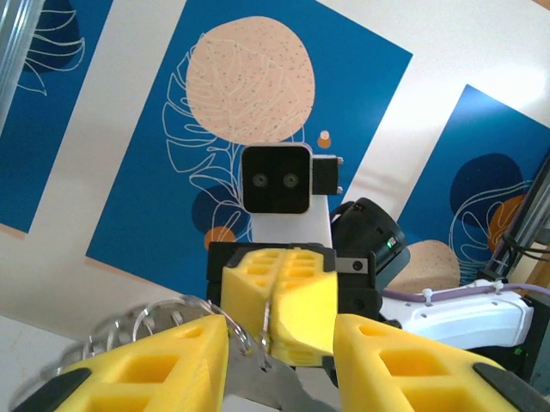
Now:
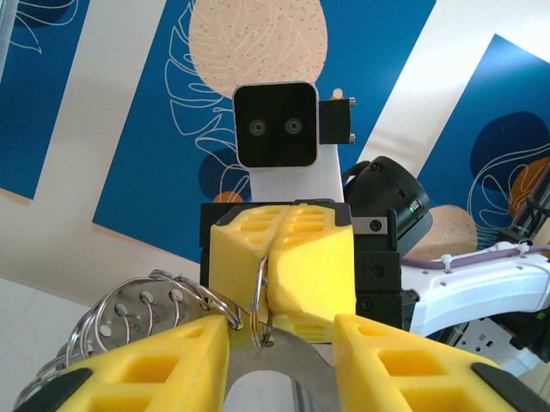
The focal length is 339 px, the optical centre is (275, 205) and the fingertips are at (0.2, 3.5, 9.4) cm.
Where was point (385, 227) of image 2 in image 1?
[365, 267]
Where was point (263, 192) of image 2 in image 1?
[262, 234]
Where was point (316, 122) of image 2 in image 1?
[309, 176]
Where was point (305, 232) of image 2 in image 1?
[299, 277]
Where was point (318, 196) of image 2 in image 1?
[309, 241]
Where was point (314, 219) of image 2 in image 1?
[307, 264]
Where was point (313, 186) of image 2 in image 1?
[305, 231]
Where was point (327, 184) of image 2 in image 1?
[318, 230]
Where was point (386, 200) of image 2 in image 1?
[367, 236]
